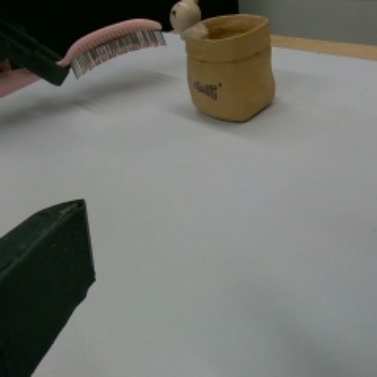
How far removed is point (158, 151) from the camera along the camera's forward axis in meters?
0.308

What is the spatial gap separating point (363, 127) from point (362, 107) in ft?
0.116

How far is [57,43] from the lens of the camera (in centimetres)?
130.6

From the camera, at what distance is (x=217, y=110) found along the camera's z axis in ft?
1.025

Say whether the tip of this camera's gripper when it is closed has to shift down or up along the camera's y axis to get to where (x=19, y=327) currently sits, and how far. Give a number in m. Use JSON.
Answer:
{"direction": "down", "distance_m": 0.018}

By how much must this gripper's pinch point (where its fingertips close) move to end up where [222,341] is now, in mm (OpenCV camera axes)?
(-5, 64, 48)

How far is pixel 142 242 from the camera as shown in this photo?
8.80 inches

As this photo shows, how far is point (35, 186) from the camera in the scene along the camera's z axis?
0.308m

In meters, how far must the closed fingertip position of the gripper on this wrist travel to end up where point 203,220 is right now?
0.116

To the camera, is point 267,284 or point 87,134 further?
point 87,134

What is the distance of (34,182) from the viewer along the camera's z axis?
0.314 meters

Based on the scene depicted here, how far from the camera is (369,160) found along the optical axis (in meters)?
0.231

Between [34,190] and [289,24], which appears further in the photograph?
[289,24]

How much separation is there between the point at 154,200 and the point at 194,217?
3.9 cm

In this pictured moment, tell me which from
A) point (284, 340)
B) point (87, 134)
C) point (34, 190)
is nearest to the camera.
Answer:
point (284, 340)

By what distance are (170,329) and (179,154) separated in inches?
6.24

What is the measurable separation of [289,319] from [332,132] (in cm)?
17.0

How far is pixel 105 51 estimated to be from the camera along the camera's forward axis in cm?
40.3

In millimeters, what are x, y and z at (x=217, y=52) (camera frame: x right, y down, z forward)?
(24, -111, 276)

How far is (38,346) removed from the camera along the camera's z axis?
0.073m

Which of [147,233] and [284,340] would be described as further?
[147,233]

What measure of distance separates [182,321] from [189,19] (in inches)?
9.38

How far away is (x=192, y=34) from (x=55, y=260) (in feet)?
0.859

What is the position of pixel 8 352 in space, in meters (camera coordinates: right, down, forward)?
(-0.032, 0.030, 0.065)

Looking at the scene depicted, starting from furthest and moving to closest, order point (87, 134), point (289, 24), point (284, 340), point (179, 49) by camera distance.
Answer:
1. point (289, 24)
2. point (179, 49)
3. point (87, 134)
4. point (284, 340)

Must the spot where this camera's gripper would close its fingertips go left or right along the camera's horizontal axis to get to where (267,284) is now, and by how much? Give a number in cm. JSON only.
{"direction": "right", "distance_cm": 2.1}

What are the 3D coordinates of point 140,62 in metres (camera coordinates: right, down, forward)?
(-0.071, -0.191, 0.525)
